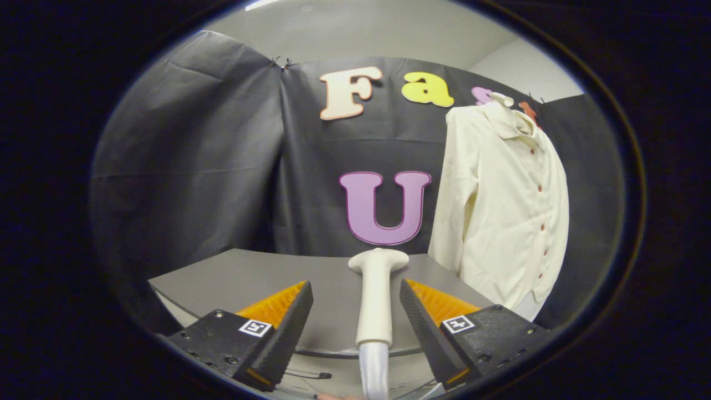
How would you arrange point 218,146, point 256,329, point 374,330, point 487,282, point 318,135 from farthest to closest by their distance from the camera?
point 318,135 → point 218,146 → point 487,282 → point 374,330 → point 256,329

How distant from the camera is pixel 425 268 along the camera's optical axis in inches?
12.39

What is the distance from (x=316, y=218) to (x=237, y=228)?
296 millimetres

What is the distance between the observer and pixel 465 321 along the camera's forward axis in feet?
0.210

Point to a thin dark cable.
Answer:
[324,375]

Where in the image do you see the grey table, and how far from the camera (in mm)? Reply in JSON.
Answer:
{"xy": [233, 278], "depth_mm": 232}

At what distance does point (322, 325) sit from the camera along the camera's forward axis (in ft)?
0.495

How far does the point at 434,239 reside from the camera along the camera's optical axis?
0.360 meters

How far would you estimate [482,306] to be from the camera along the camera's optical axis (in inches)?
6.04

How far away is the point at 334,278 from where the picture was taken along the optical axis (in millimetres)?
282

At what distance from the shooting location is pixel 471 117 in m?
0.282

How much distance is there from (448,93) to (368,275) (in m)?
0.880

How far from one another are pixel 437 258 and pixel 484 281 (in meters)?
0.120

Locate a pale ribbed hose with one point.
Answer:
(373, 366)

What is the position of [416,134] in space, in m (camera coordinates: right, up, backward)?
(0.208, 0.307, -0.595)

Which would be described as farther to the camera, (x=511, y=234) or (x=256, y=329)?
(x=511, y=234)

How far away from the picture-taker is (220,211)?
40.0cm

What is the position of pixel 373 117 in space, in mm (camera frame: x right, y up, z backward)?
(53, 382, -600)

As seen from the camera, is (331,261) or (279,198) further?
(279,198)

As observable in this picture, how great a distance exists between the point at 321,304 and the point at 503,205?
1.146ft

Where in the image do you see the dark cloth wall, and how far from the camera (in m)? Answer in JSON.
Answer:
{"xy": [211, 156], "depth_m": 0.373}
